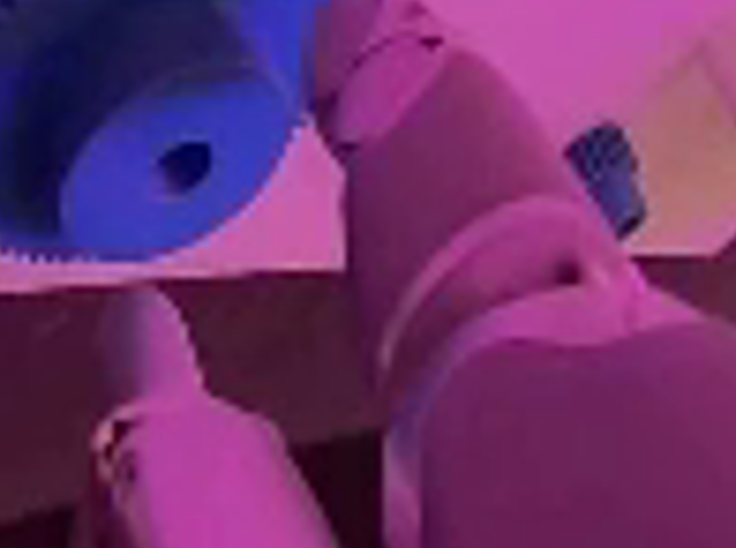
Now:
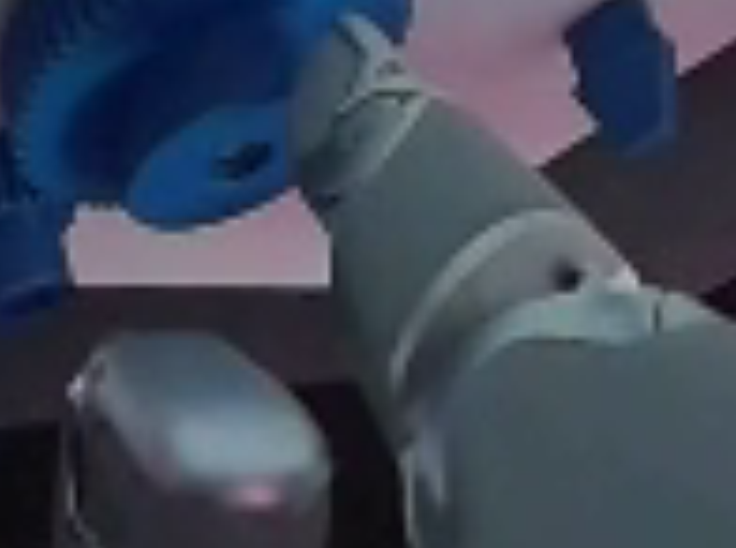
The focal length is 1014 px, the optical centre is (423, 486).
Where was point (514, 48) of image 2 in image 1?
out of view
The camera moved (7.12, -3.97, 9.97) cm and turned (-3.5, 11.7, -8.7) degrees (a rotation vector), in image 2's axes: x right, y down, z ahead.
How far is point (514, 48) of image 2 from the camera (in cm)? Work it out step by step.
Same point in image 1: out of view, so can't triangulate
Depth by eye ≈ 20.0 cm
